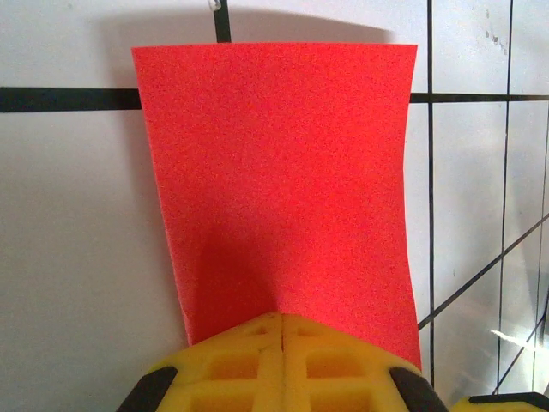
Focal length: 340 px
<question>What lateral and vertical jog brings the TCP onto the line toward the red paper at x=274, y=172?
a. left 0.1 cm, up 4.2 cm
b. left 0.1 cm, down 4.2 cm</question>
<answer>a. left 0.1 cm, up 4.2 cm</answer>
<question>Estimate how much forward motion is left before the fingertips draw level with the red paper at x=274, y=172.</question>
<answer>1.1 cm</answer>
